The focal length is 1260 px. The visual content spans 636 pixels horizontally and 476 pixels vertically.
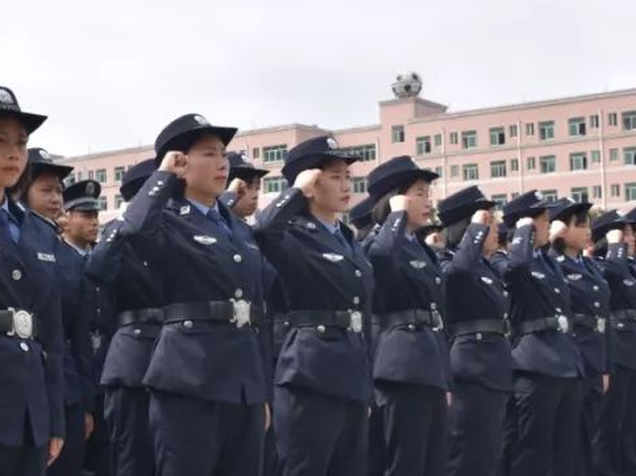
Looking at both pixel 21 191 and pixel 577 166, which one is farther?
pixel 577 166

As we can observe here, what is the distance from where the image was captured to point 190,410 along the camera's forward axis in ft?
17.1

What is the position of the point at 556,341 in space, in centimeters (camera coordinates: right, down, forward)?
(155, 68, 846)

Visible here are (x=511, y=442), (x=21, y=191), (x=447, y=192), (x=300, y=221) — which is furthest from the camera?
(x=447, y=192)

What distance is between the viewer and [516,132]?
80.7 meters

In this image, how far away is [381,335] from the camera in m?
7.06

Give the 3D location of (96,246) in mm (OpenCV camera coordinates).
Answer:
(-1039, 39, 5874)

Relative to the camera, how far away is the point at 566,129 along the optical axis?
7932 cm

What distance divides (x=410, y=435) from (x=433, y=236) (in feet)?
9.40

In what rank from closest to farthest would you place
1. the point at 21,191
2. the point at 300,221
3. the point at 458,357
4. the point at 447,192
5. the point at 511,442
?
1. the point at 21,191
2. the point at 300,221
3. the point at 458,357
4. the point at 511,442
5. the point at 447,192

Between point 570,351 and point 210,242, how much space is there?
3.77 metres

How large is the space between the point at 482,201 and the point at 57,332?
4323 mm

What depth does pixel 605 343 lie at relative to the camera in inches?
360

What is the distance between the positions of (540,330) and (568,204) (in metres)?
1.31

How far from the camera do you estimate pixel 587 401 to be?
9.09 metres

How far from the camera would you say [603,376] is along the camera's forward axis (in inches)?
359

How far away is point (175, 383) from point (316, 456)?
969 mm

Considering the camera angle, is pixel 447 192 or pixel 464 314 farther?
pixel 447 192

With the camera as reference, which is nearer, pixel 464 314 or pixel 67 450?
pixel 67 450

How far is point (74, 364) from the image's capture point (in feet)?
22.9

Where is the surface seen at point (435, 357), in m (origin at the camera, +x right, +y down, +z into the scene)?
(0.62, 0.63, 6.78)

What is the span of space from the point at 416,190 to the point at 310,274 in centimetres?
141

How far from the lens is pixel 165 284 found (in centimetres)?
552
